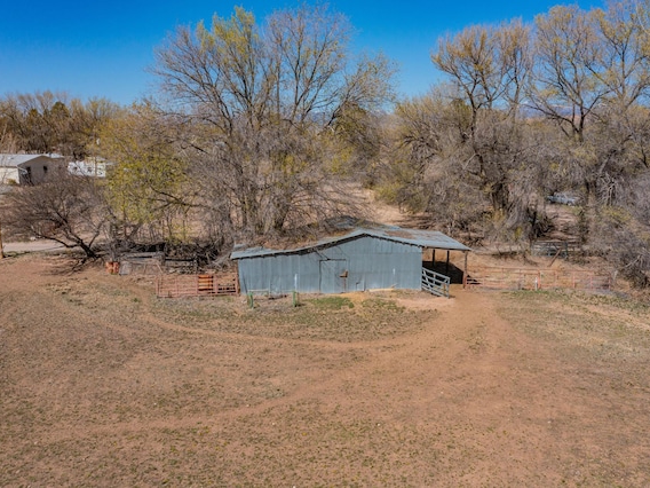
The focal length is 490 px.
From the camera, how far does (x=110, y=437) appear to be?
11.3m

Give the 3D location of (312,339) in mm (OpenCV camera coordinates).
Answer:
(-419, 3371, 17374)

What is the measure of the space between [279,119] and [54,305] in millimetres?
14575

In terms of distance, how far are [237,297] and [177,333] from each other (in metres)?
5.01

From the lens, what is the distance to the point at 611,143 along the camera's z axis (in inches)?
1128

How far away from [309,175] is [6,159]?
46.0 metres

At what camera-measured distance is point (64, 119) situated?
260ft

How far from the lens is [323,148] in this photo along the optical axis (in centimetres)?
2638

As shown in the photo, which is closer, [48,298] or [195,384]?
[195,384]

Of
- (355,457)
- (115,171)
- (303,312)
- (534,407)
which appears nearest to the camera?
(355,457)

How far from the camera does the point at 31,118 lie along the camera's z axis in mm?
80321

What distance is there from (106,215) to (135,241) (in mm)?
2323

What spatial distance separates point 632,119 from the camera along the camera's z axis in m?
28.4

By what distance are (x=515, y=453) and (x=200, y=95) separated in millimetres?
23396

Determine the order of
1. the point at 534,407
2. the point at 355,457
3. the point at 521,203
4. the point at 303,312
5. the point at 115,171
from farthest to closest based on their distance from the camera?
the point at 521,203
the point at 115,171
the point at 303,312
the point at 534,407
the point at 355,457

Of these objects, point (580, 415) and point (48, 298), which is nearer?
point (580, 415)

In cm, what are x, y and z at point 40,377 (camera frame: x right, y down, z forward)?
(-816, 383, 1432)

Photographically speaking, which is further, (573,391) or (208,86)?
(208,86)

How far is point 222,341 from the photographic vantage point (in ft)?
56.4

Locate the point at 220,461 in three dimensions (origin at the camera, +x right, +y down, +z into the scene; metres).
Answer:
(-2.21, 4.58, 10.45)

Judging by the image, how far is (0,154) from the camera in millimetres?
53520

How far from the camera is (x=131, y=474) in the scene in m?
9.97

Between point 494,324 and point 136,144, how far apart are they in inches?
762
